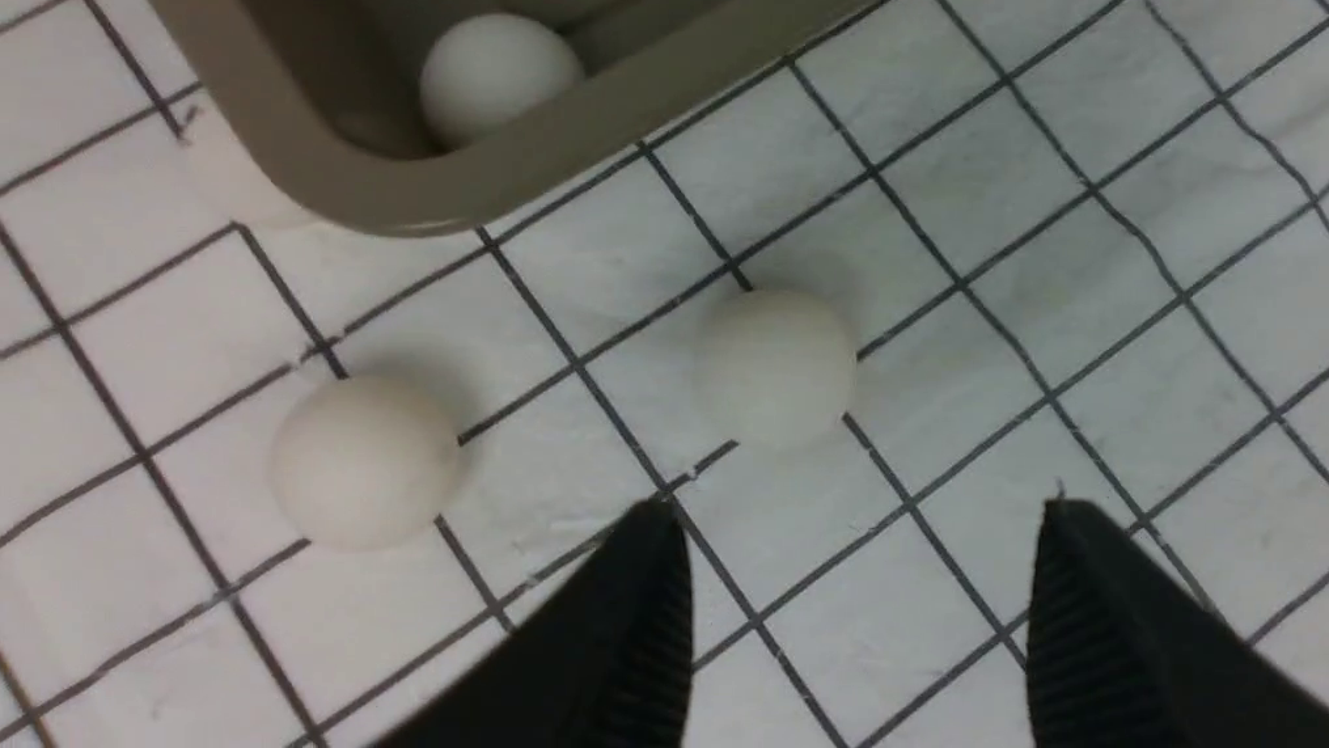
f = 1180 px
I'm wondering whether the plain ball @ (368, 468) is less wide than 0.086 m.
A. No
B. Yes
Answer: B
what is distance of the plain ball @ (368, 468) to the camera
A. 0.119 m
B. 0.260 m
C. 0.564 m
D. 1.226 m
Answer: B
